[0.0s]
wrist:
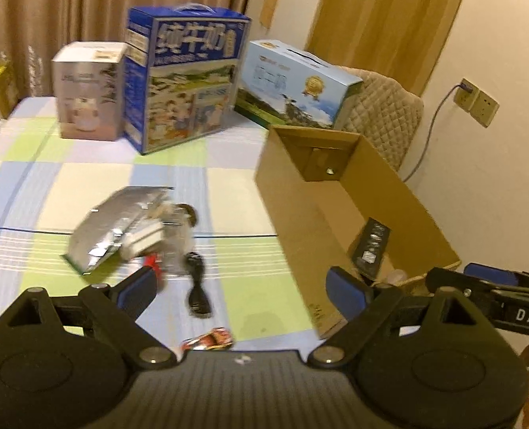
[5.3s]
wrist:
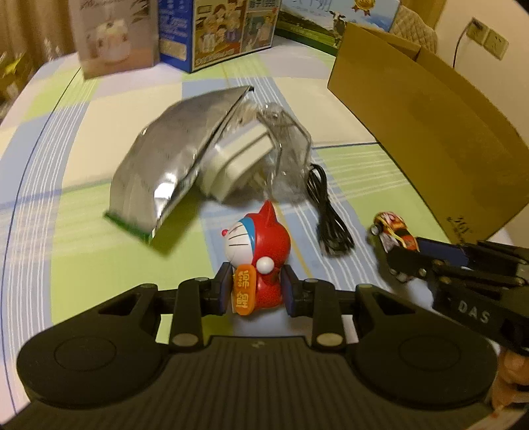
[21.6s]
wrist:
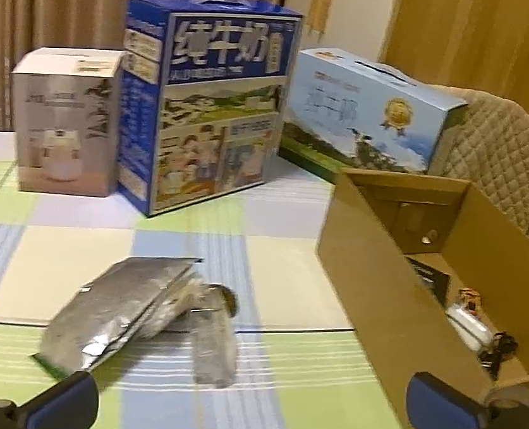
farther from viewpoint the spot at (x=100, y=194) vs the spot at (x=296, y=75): the spot at (x=296, y=75)
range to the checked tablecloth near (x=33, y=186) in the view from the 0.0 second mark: 16.3 in
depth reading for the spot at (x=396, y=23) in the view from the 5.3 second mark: 20.3 in
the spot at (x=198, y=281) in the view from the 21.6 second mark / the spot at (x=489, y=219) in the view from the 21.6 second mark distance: 15.7 in
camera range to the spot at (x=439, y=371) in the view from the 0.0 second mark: 2.0 in
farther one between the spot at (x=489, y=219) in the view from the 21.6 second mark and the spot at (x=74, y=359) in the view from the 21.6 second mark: the spot at (x=489, y=219) in the view from the 21.6 second mark
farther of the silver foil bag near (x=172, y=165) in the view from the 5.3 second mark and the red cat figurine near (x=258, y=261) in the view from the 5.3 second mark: the silver foil bag
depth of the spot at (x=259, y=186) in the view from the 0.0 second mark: 22.5 in
